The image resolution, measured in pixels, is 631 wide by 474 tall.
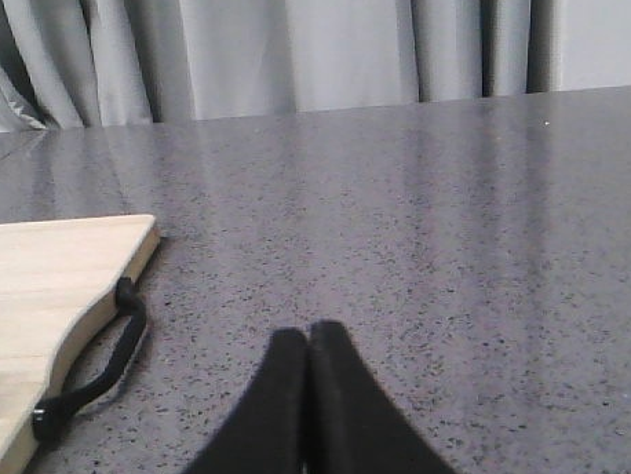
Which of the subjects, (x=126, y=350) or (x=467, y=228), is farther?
(x=467, y=228)

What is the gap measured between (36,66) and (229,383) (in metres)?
0.550

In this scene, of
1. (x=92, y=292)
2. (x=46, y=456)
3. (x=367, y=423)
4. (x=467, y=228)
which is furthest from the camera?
(x=467, y=228)

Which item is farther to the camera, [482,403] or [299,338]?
[482,403]

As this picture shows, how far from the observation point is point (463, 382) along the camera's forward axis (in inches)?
10.93

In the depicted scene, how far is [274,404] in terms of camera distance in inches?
3.47

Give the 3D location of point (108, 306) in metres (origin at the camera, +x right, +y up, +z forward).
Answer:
(-0.103, -0.034, 0.340)

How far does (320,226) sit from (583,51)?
17.00 inches

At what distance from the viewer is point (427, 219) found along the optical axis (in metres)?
0.432

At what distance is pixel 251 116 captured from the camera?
741mm

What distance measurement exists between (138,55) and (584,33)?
47.5 cm

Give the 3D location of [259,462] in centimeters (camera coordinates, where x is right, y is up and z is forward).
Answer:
(-0.6, -2.4, 7.6)

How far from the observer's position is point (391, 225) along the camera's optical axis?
1.411 ft

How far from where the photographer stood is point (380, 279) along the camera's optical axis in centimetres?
36.4

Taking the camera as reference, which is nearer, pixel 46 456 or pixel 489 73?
pixel 46 456

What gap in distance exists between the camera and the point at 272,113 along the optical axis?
0.742 meters

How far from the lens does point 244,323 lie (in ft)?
1.098

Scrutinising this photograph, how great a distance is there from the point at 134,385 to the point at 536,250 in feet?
0.739

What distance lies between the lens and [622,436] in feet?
0.797

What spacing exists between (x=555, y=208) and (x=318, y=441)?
0.376 meters

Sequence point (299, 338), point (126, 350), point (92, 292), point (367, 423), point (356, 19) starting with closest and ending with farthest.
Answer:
point (367, 423) < point (299, 338) < point (126, 350) < point (92, 292) < point (356, 19)

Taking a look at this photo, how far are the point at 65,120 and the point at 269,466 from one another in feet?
2.423

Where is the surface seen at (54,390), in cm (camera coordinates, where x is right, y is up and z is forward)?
(-10.5, -6.2, 27.9)
